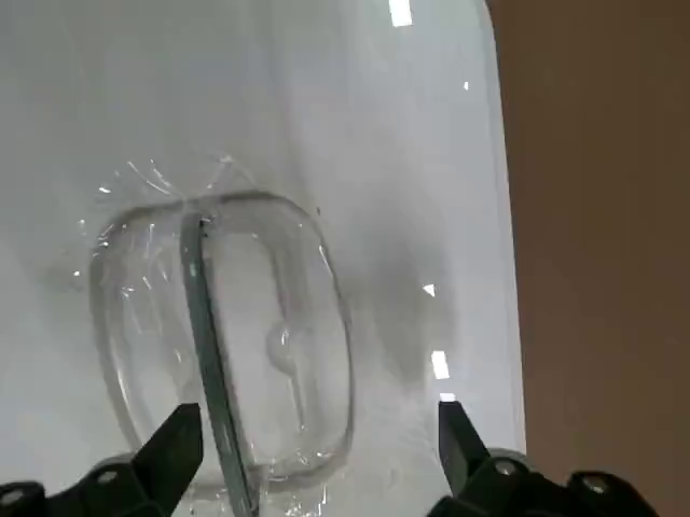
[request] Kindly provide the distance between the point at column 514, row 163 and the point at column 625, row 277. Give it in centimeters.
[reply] ~6.2 cm
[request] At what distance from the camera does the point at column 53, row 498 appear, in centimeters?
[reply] ~9.9 cm
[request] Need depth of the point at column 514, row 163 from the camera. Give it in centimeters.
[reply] ~14.7 cm
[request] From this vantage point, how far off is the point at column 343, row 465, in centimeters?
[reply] ~17.7 cm
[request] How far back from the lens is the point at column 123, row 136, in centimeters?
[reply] ~15.0 cm
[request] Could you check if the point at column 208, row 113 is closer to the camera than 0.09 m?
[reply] no
